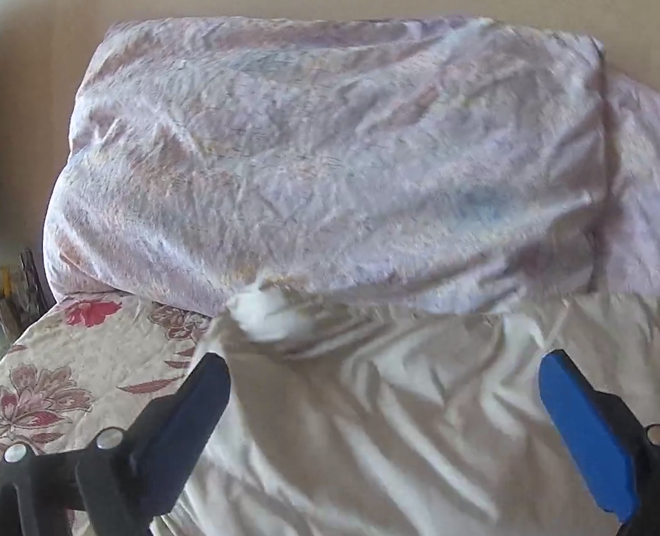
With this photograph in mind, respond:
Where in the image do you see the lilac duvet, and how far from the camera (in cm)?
(324,152), 35.4 cm

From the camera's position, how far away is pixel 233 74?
0.345m

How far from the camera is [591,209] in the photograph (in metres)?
0.330

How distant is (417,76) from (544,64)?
0.503 feet

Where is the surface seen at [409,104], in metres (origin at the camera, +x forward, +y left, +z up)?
(0.329, -0.070, 0.150)

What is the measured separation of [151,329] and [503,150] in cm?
38.0

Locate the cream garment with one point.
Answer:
[419, 438]

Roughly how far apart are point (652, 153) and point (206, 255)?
48.5cm

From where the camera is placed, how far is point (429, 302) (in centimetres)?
33.9

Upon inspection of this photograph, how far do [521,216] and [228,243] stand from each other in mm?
271

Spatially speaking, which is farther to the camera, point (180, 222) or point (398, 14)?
point (398, 14)

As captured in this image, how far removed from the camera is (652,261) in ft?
1.055

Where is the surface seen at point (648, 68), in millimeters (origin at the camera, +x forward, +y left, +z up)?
(356, -441, 285)

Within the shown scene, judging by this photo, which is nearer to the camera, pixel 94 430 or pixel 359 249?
pixel 94 430

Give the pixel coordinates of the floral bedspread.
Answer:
(9, 407)

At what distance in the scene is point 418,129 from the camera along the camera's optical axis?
335 mm

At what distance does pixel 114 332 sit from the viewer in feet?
1.128

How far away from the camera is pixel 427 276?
0.329m

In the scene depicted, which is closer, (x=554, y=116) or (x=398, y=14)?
(x=554, y=116)

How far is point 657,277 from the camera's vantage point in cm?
31.9
